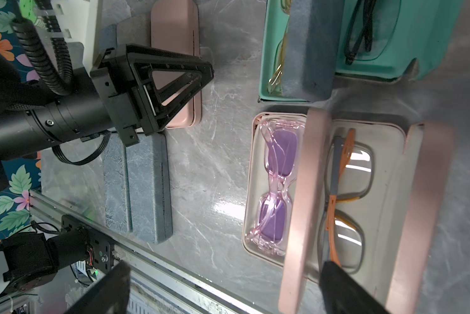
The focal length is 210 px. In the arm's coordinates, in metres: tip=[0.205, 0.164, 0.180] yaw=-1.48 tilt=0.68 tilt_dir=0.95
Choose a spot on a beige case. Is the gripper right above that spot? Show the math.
Beige case: at (386, 216)
Spot straight below the gripper: (298, 195)
Offset right in the picture ~ 0.078 m
Offset up in the picture ~ -0.006 m
Picture right, in the arm's axes = (cos(yaw), sin(yaw)) = (cos(-1.48), sin(-1.48)) = (0.091, -0.996)
Picture up, in the arm's axes = (-sin(yaw), cos(yaw)) = (0.996, 0.091)
Move = offset right * picture right + offset up * picture up = 0.078 * (0.091, -0.996) + (-0.006) * (0.996, 0.091) = (0.001, -0.078) m
Goal = tip + move = (0.205, 0.164) + (0.001, -0.078) = (0.206, 0.086) m
Length of the move = sqrt(0.001**2 + (-0.078)**2) = 0.078 m
Lined up (within 0.02 m)? 0.078 >= 0.02, so no
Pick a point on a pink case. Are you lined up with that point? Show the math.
Pink case: at (175, 27)
Spot straight below the gripper: (298, 195)
Offset right in the picture ~ -0.153 m
Offset up in the picture ~ 0.200 m
Picture right, in the arm's axes = (cos(yaw), sin(yaw)) = (cos(-1.48), sin(-1.48)) = (0.091, -0.996)
Picture up, in the arm's axes = (-sin(yaw), cos(yaw)) = (0.996, 0.091)
Move = offset right * picture right + offset up * picture up = -0.153 * (0.091, -0.996) + 0.200 * (0.996, 0.091) = (0.185, 0.171) m
Goal = tip + move = (0.205, 0.164) + (0.185, 0.171) = (0.390, 0.335) m
Length of the move = sqrt(0.185**2 + 0.171**2) = 0.252 m
Lined up (within 0.02 m)? 0.252 >= 0.02, so no
